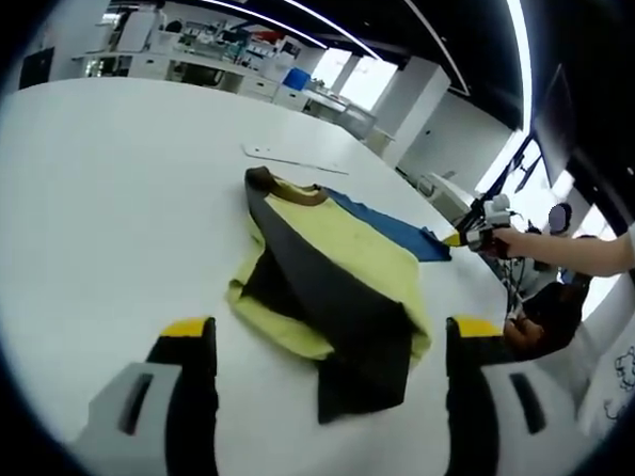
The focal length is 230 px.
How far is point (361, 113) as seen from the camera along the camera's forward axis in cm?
252.2

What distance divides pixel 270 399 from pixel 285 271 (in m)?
0.113

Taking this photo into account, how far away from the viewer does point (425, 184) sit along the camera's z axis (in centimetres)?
295.5

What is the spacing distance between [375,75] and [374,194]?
241.40 inches

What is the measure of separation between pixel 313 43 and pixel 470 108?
5.455 meters

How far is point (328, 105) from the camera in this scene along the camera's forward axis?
8.520 feet

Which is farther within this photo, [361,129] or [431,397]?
[361,129]

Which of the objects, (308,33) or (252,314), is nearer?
(252,314)

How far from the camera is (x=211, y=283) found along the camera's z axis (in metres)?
0.188

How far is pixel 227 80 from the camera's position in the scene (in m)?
2.048

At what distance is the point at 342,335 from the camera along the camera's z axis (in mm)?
166

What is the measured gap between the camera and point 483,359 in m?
0.060

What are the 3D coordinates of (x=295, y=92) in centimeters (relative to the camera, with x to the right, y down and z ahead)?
(-26.6, -158.4, 209.0)

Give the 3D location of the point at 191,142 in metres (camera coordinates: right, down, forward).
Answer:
(-0.235, -0.171, 0.341)

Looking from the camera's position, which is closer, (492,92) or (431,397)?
(431,397)

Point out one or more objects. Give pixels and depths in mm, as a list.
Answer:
- thin pale strip (295, 159): 488 mm

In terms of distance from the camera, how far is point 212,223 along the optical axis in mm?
240

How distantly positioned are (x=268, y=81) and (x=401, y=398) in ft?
8.192
